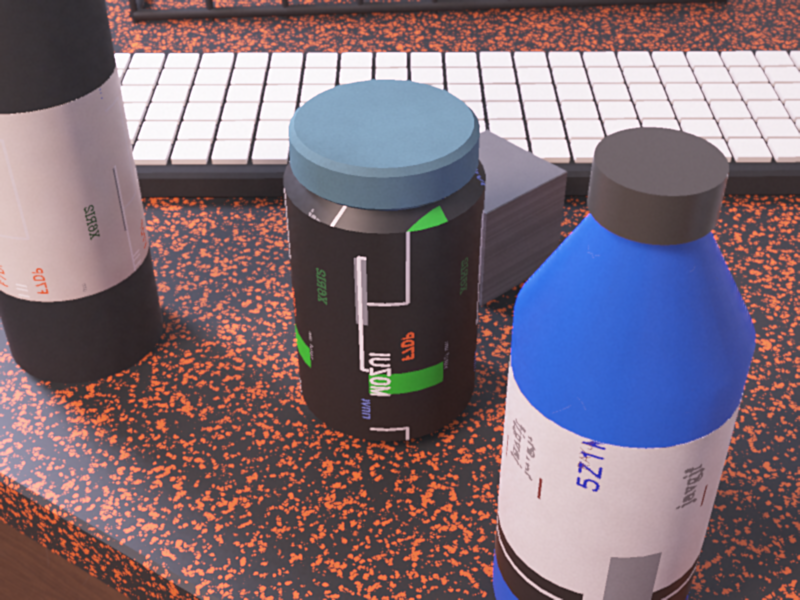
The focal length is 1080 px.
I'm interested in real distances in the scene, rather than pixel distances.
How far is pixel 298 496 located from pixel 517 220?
14.5cm

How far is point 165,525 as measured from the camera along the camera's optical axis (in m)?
0.36

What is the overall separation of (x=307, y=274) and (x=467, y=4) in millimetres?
375

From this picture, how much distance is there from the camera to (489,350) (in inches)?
16.72

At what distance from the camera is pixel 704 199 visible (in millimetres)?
234

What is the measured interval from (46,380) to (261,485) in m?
0.10

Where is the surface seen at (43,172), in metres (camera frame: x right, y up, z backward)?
(-0.117, 0.042, -0.353)

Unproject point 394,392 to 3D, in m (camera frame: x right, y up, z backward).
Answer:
(-0.002, -0.031, -0.363)

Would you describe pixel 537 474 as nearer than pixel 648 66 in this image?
Yes

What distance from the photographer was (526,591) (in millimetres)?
309

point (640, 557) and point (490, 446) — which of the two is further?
point (490, 446)

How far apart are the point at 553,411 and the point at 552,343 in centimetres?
1.8

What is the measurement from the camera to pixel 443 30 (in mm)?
656

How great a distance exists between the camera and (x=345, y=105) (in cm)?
34.3

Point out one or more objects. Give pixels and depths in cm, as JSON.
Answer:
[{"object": "bottle", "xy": [623, 383], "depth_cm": 24.8}]

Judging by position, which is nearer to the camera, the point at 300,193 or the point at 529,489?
the point at 529,489

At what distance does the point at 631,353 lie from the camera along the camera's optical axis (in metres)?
0.25

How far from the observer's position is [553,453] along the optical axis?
0.27 metres
